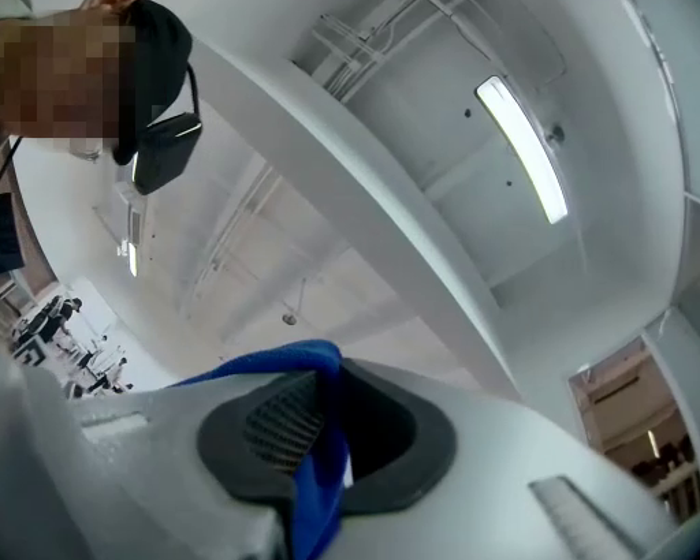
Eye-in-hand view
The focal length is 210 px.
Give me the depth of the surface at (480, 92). Roughly 0.87 meters.
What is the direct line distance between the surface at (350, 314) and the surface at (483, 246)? Roughly 2.08 meters.
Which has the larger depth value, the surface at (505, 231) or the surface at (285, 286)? The surface at (285, 286).
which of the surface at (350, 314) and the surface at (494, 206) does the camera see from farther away The surface at (350, 314).
